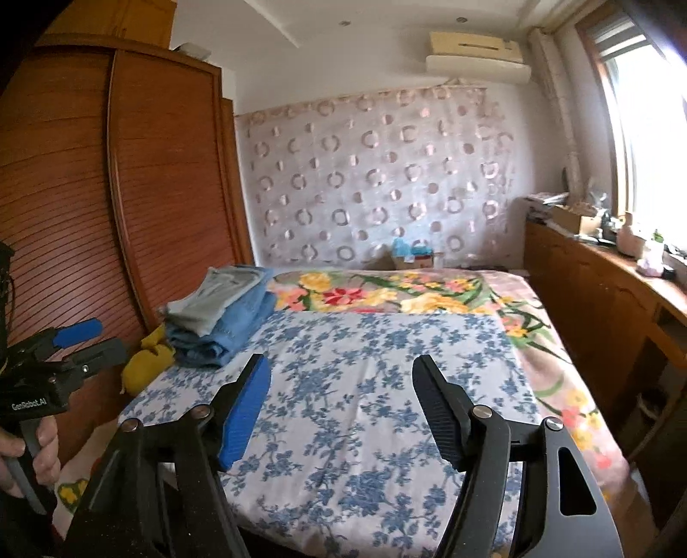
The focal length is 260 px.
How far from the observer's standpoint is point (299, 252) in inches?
93.30

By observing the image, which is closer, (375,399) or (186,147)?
(375,399)

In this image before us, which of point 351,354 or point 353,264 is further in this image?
point 353,264

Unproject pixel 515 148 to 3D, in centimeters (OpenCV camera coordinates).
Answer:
(135.6, -115.4, 152.7)

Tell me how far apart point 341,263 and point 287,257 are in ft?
1.67

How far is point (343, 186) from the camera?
6.672 ft

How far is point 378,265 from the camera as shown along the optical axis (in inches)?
87.60

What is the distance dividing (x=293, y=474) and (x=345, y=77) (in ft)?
7.81

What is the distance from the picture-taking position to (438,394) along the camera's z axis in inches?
3.52

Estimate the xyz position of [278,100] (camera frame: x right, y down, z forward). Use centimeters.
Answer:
(-48.6, -167.5, 181.8)

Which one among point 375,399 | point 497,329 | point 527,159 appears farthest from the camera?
point 527,159

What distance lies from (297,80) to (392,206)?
1.35 m

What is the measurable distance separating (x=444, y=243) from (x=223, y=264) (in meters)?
1.59

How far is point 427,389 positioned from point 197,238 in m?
1.27

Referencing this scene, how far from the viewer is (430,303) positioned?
1125 millimetres

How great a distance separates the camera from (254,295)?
1.949 ft

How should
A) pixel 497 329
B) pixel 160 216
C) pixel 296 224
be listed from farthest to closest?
pixel 296 224
pixel 160 216
pixel 497 329

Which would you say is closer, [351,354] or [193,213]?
[351,354]

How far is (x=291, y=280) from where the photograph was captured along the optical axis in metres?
1.51

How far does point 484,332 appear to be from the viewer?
0.47 meters

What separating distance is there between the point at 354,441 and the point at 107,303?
89.8cm

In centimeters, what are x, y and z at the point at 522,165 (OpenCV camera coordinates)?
(142.3, -103.4, 156.3)

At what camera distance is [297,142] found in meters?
1.96
